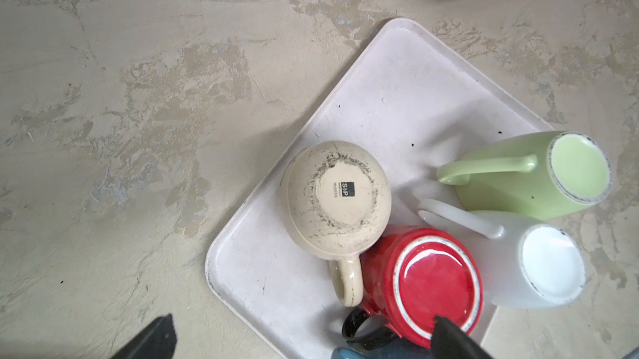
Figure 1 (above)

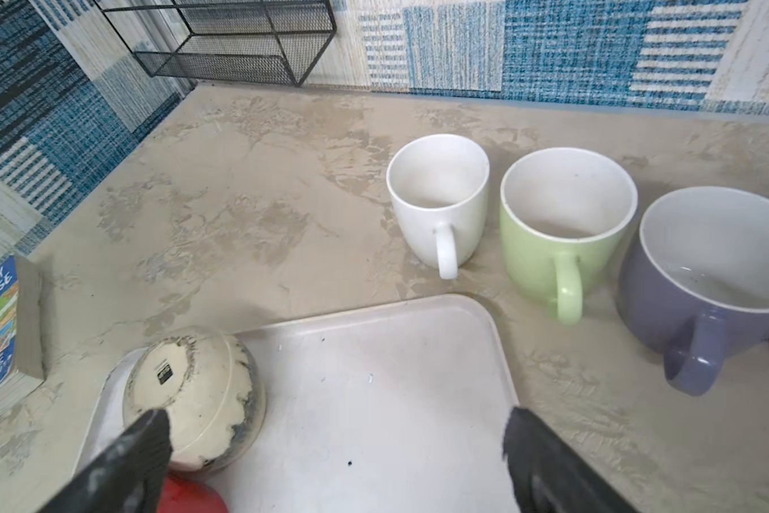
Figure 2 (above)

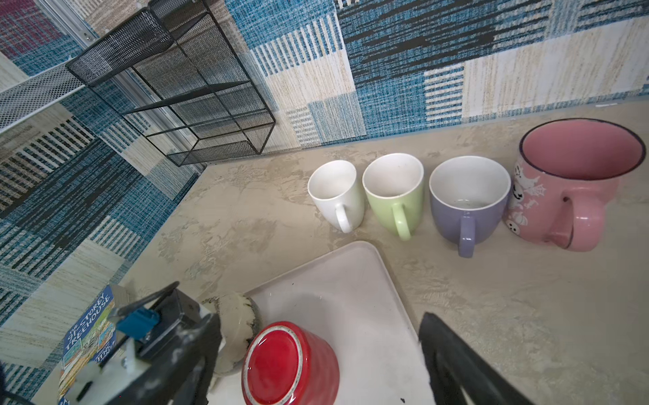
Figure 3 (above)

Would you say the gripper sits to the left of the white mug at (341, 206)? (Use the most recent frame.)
Yes
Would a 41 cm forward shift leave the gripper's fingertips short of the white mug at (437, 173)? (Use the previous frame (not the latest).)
No
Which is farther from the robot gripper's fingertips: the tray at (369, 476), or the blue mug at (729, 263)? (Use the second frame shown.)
blue mug
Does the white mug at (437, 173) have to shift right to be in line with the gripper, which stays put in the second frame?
No
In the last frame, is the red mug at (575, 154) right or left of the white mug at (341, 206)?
right
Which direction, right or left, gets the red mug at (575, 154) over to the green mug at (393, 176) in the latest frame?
left
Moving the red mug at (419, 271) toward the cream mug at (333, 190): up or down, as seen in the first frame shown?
up
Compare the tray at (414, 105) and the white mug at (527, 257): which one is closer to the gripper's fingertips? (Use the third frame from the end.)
white mug
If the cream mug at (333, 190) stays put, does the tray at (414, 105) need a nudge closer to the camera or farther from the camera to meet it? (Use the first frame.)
closer
